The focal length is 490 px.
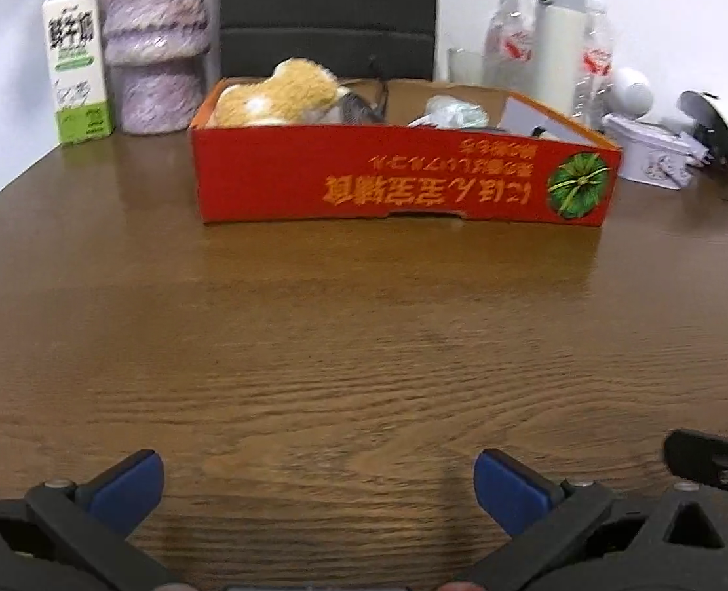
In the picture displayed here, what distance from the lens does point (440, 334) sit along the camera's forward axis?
9.47 inches

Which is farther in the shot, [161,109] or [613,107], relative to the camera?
[613,107]

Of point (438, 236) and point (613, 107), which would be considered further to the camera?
point (613, 107)

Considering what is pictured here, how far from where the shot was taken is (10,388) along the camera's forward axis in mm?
185

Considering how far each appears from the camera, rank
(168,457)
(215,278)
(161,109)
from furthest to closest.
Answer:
(161,109) > (215,278) > (168,457)

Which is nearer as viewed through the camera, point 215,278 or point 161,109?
point 215,278

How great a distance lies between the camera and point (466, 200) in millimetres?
343

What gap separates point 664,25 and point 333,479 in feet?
2.788

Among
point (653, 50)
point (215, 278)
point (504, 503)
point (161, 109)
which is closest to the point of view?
point (504, 503)

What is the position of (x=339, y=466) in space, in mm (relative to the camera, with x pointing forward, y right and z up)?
(171, -8, -62)

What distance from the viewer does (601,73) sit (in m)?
0.605

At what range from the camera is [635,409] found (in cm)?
20.3

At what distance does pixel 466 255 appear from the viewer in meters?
0.310

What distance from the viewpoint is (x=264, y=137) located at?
0.294 metres

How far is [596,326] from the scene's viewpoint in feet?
0.842

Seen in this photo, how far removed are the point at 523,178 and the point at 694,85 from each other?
2.109 ft

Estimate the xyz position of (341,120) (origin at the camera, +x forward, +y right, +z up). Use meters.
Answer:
(0.370, -0.016, 0.138)

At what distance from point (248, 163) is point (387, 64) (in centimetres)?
31.1

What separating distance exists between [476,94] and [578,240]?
0.823ft

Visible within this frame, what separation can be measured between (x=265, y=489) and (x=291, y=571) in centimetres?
3.4

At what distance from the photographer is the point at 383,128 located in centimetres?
30.1

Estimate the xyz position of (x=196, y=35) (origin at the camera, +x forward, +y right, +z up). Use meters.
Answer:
(0.494, -0.189, 0.311)

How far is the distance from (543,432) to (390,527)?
80 mm
